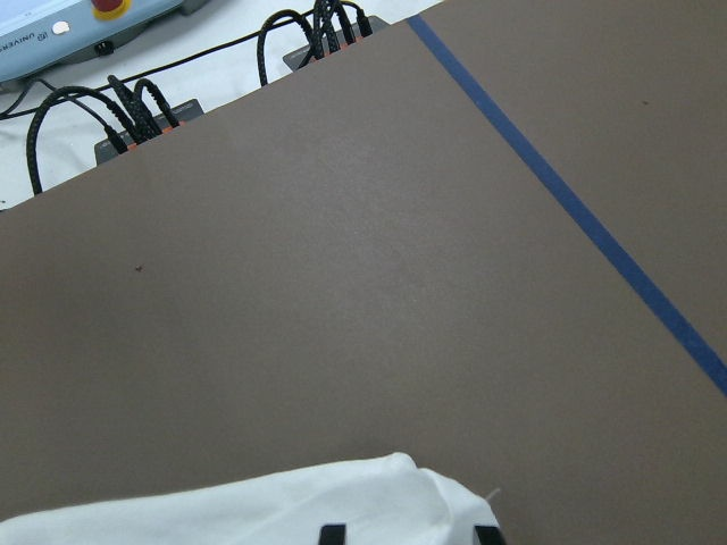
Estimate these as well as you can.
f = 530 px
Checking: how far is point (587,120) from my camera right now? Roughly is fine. 0.30 m
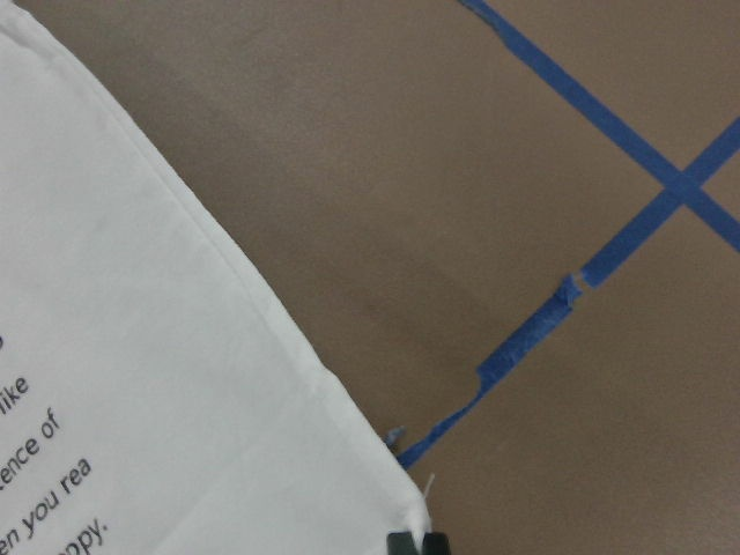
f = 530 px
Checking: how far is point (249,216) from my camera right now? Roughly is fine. 0.24 m
